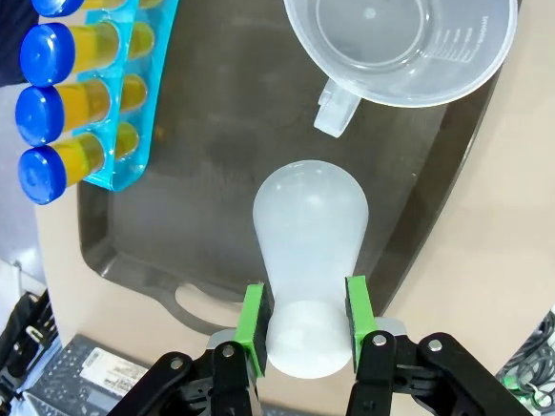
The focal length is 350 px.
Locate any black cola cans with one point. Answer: I can't tell, because I don't see any black cola cans.
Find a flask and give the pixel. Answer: (311, 230)
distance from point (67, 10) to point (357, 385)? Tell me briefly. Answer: It's about 7.7 inches.
